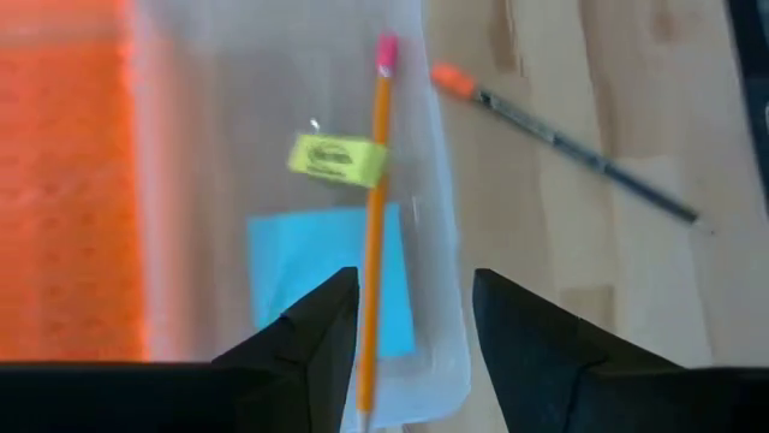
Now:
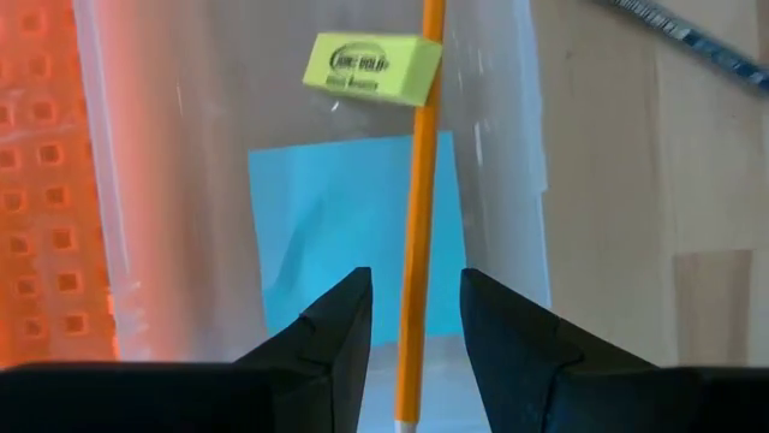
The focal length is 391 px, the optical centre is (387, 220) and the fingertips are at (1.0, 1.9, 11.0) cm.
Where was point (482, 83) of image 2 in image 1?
[415, 170]
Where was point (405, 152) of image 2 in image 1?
[362, 219]
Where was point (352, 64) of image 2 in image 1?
[325, 157]
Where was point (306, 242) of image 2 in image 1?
[289, 283]
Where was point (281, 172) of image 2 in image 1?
[272, 234]
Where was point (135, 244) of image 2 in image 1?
[163, 287]
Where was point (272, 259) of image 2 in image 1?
[263, 298]
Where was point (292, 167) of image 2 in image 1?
[280, 230]
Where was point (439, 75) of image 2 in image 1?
[385, 167]
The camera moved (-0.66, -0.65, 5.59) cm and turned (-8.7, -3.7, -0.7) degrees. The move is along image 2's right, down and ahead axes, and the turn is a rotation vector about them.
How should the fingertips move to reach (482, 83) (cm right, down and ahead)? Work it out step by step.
Same point in image 1: (415, 170)
Lens distortion: small
With the camera's turn undone = (415, 170) rotated by (8.7, 3.7, 0.7) degrees = (443, 108)
Shift in x = 443 - 482 = -39 px
Pixels from centre = 443 - 387 = 56 px
Depth = (focal length * move right - pixels from centre * move ahead) / shift = (391 * (-0.66) - 56 * 5.59) / (-39) = (-258.06 - 313.04) / (-39) = -571.1 / (-39) = 14.6 cm
Right of the camera = (x - centre x) * depth / focal length = (482 - 387) * 14.6 / 391 = 3.5 cm
Down from the camera = (y - centre y) * depth / focal length = (83 - 220) * 14.6 / 391 = -5.1 cm
From the fingertips = (right, down, depth) - fingertips = (3.5, -5.1, 14.6) - (1.0, 1.9, 11.0) = (2.5, -7.0, 3.6) cm
Would closing now pinch that exact spot? no
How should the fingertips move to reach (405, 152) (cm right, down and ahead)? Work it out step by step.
Same point in image 1: (362, 219)
Lens distortion: small, but the point shifts too little to triangulate reliably
Depth ~ 14.2 cm
Right of the camera = (x - centre x) * depth / focal length = (405 - 387) * 14.2 / 391 = 0.7 cm
Down from the camera = (y - centre y) * depth / focal length = (152 - 220) * 14.2 / 391 = -2.5 cm
From the fingertips = (right, down, depth) - fingertips = (0.7, -2.5, 14.2) - (1.0, 1.9, 11.0) = (-0.3, -4.4, 3.2) cm
Would closing now pinch that exact spot? no
